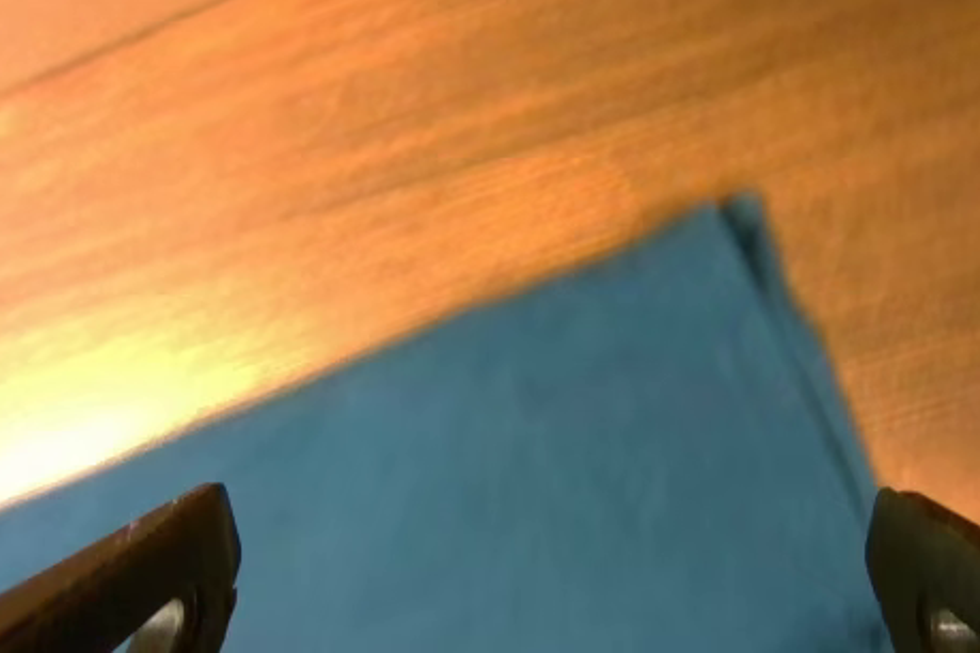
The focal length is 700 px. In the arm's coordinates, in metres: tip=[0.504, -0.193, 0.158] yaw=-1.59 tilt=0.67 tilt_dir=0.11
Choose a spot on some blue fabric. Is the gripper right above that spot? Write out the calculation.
Blue fabric: pixel (571, 481)
Spot straight below the gripper: (615, 468)
Gap right in the image ~ -0.017 m
Gap up in the image ~ -0.005 m
Image right, in the arm's axes = (cos(yaw), sin(yaw)) = (cos(-1.59), sin(-1.59)) = (-0.019, -1.000)
Image up, in the arm's axes = (-sin(yaw), cos(yaw)) = (1.000, -0.019)
Move = gap right * image right + gap up * image up = -0.017 * (-0.019, -1.000) + (-0.005) * (1.000, -0.019) = (-0.005, 0.017) m
Goal = tip + move = (0.504, -0.193) + (-0.005, 0.017) = (0.499, -0.176) m
Length of the move = sqrt((-0.005)**2 + 0.017**2) = 0.018 m
Lined up (within 0.02 m)? 0.018 < 0.02, so yes
